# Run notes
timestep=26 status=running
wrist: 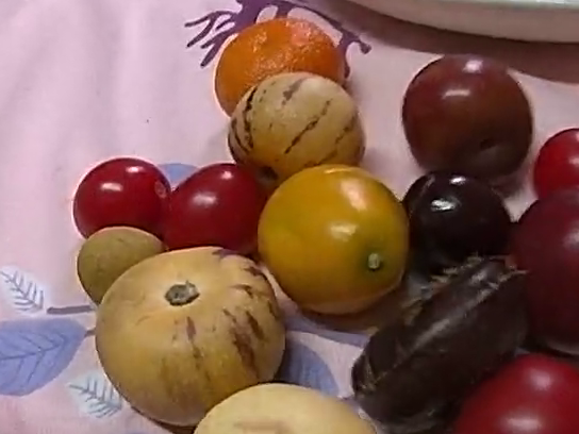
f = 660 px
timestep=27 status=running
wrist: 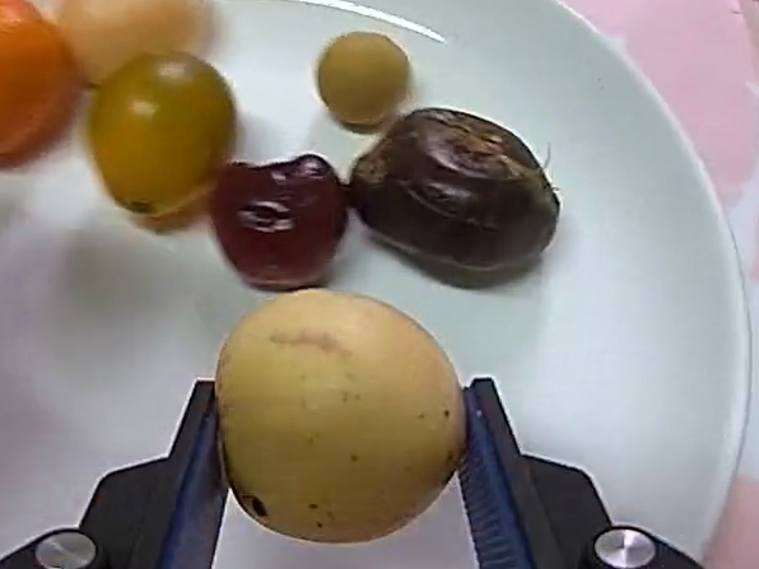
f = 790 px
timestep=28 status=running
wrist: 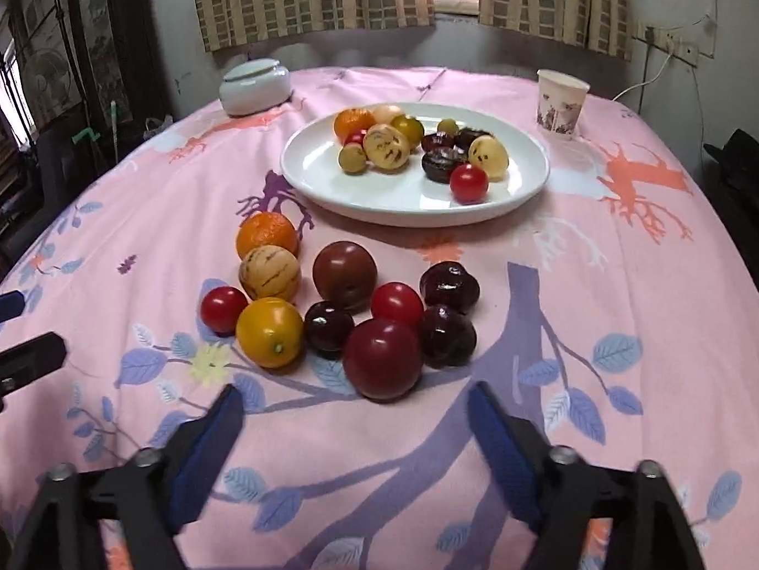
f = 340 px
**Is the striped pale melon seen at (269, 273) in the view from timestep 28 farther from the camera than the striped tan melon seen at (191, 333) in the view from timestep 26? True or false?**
True.

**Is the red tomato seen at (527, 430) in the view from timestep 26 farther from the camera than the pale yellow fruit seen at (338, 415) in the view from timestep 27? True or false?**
True.

